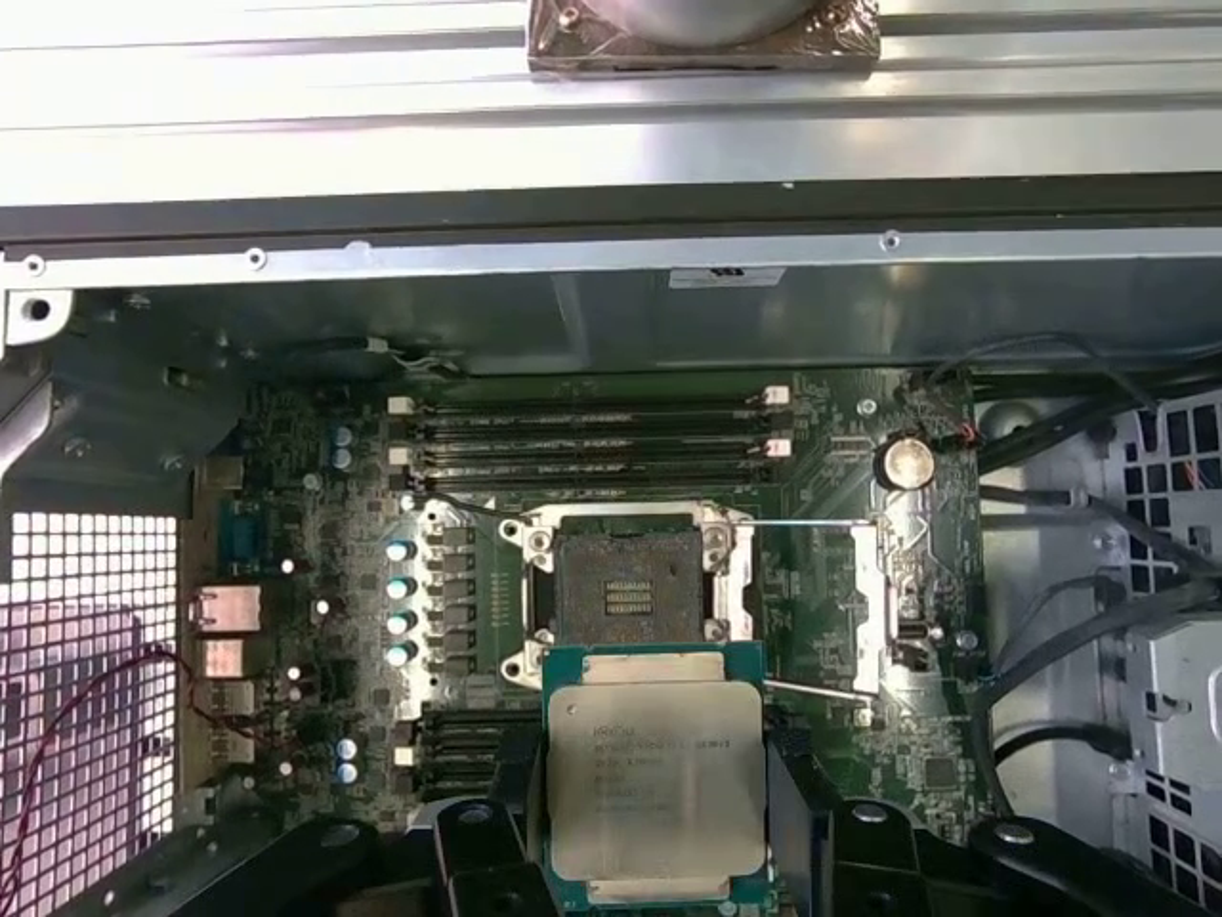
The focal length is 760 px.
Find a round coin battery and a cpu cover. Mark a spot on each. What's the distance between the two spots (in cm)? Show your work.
Round coin battery: pixel (902, 461), depth ≈ 30.2 cm
Cpu cover: pixel (869, 608), depth ≈ 30.3 cm
Difference across the image ≈ 6.0 cm
Depth difference = 30.3 - 30.2 = 0.1 cm
Distance = √(difference across the image² + depth difference²) = √(6.0² + 0.1²) = 6.0 cm
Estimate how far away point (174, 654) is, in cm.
26.9
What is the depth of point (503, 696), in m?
0.30
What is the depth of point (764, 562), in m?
0.30
